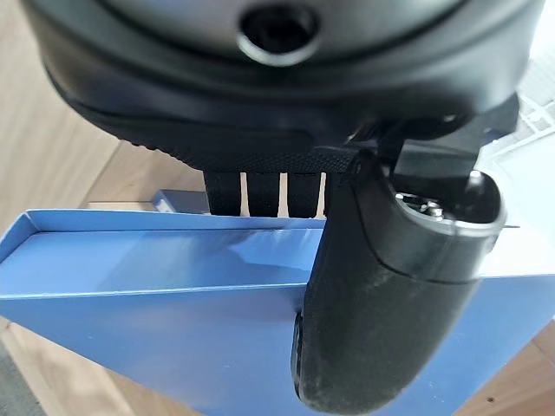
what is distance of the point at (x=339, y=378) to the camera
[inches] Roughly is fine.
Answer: 3 inches, roughly.
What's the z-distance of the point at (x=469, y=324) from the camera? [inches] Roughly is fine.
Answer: 6 inches or so.
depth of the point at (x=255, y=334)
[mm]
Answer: It's 115 millimetres away.
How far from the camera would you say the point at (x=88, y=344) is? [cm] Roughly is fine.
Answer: Its depth is about 11 centimetres.
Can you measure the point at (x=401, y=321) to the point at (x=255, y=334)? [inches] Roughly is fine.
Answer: I'd say 3 inches.
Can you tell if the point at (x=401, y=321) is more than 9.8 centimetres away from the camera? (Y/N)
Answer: N
